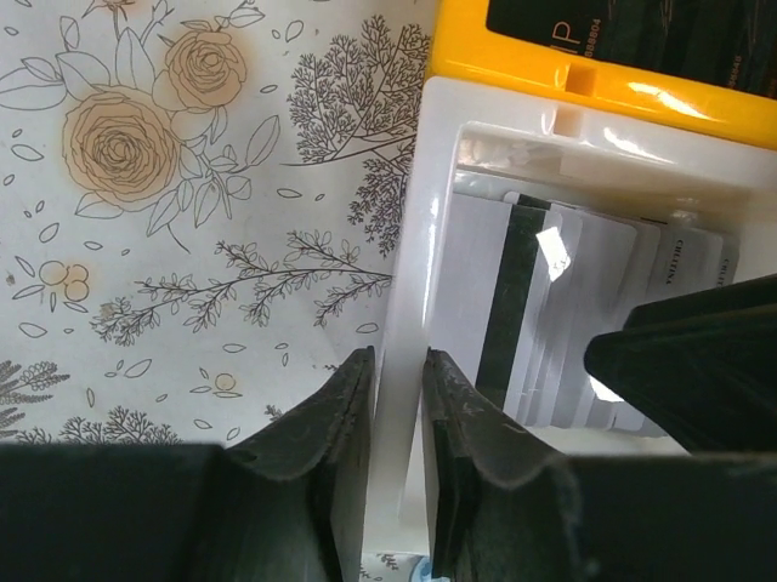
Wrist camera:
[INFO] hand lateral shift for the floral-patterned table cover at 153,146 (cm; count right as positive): -9
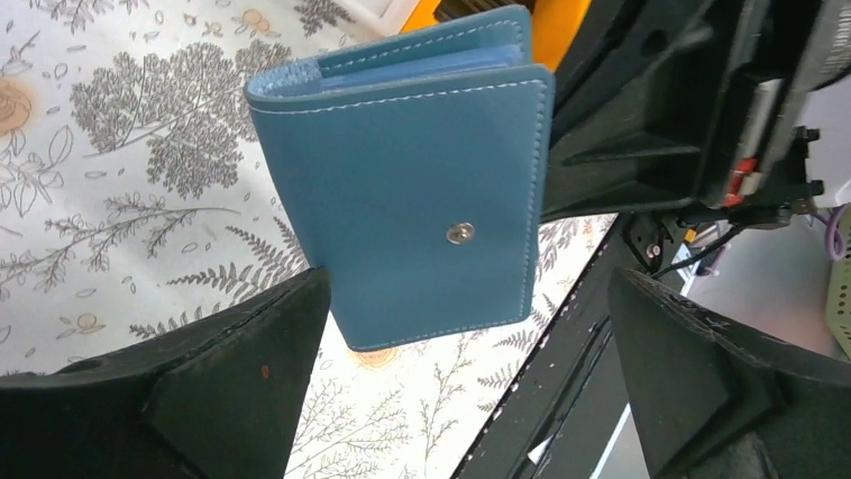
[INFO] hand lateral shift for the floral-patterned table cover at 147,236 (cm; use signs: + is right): -18
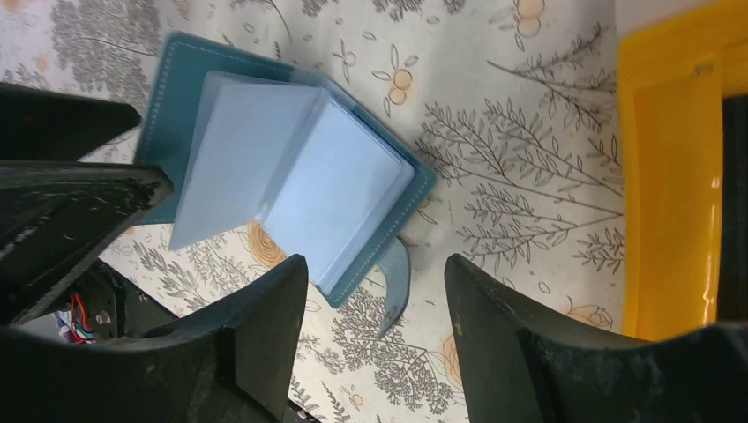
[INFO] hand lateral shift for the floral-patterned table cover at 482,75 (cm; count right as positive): 5
